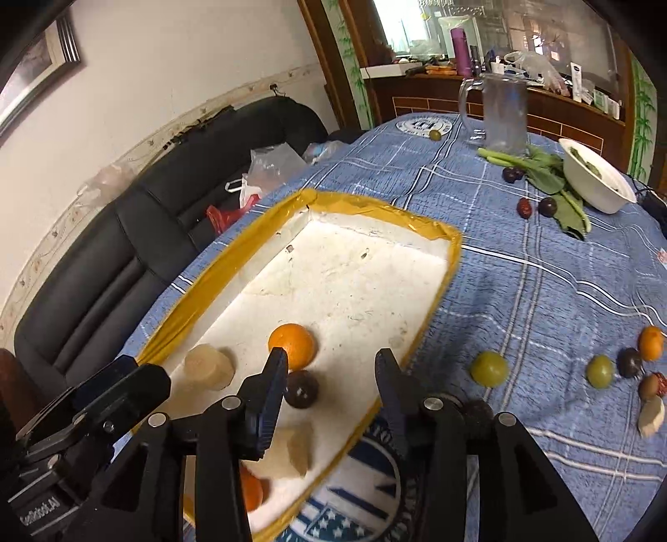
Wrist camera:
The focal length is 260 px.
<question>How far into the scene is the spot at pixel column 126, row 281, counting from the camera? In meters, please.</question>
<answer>0.712 meters</answer>
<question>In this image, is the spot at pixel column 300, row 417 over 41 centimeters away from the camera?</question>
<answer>No</answer>
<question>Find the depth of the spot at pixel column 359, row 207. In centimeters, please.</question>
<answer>24.7 centimeters</answer>
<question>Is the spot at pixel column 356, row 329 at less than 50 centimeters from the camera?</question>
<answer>Yes</answer>
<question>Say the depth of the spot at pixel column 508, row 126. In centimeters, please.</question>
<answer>26.7 centimeters</answer>
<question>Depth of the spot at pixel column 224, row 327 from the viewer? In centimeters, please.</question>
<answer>23.7 centimeters</answer>
